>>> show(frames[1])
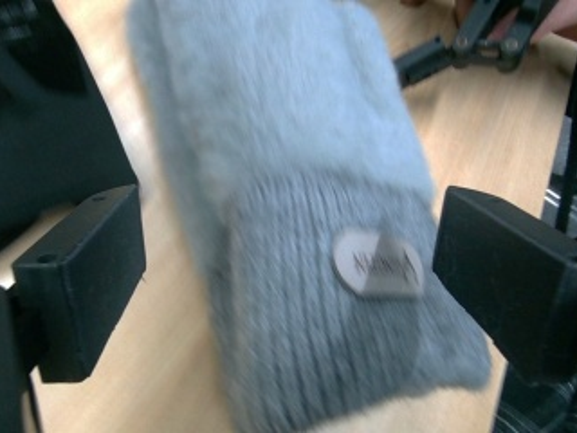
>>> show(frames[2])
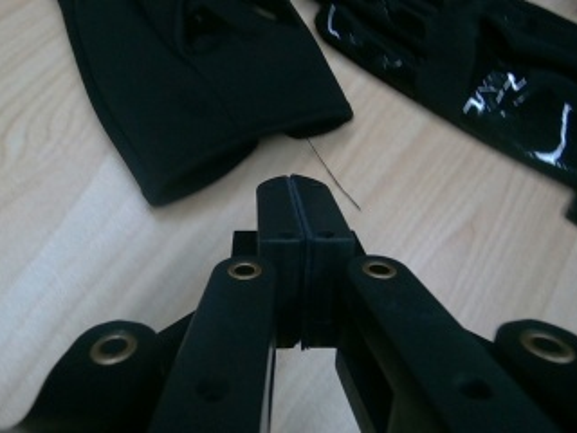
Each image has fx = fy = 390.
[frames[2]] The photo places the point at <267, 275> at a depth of 7.6 centimetres.
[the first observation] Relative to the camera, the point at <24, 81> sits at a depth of 15.8 centimetres.
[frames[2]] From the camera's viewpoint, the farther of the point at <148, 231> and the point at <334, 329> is the point at <148, 231>.
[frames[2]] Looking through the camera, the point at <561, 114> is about 17.5 centimetres away.
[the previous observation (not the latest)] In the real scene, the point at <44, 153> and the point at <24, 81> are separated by 3.9 centimetres, point to point.
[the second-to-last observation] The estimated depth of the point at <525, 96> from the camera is 27.9 centimetres.
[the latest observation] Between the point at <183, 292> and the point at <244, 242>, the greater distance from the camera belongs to the point at <183, 292>.
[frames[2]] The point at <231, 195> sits 14.9 centimetres from the camera.
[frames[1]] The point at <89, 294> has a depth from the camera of 7.3 centimetres.
